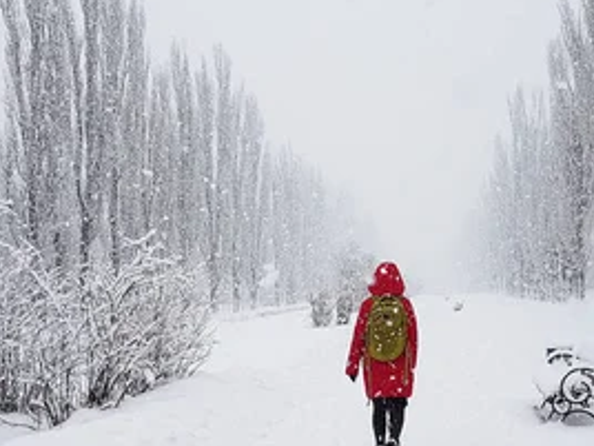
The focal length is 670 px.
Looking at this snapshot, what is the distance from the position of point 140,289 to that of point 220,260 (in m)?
26.5

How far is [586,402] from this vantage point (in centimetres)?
673

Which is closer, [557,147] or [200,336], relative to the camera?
[200,336]

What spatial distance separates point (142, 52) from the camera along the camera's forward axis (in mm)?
25623

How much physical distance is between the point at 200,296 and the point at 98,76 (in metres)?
15.1

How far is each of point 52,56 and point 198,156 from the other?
41.2 ft

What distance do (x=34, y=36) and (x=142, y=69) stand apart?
6065mm

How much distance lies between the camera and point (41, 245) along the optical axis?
1916 cm

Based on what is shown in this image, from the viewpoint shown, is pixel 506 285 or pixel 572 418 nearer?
pixel 572 418

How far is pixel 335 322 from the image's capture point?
21.0 metres

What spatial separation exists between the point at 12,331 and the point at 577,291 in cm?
2498

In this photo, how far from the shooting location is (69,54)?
21474 millimetres

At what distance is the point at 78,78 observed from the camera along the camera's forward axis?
2171 centimetres

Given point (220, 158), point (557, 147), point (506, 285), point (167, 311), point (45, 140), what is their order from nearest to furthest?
1. point (167, 311)
2. point (45, 140)
3. point (557, 147)
4. point (220, 158)
5. point (506, 285)

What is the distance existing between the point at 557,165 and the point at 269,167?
2302cm

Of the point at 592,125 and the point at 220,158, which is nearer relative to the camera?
the point at 592,125

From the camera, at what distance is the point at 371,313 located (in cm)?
600

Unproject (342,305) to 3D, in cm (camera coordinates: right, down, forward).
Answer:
(149, 261, 2141)

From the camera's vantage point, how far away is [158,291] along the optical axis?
27.7 ft

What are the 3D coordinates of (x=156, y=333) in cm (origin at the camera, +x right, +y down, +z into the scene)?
(-171, 136, 838)

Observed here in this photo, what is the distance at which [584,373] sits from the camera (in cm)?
691

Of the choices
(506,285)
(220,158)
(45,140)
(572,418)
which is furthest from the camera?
(506,285)

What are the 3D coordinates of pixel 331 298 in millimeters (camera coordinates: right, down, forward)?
(1173, 2481, 22133)
